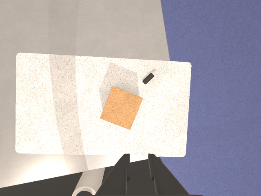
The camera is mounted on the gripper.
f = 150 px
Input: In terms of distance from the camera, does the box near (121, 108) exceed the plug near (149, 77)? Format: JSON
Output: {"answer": false}
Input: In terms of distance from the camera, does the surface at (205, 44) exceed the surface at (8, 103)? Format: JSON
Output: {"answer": true}
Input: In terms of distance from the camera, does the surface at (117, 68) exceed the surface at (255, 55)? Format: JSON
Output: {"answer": false}
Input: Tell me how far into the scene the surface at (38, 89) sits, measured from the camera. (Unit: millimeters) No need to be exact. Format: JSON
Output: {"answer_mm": 515}
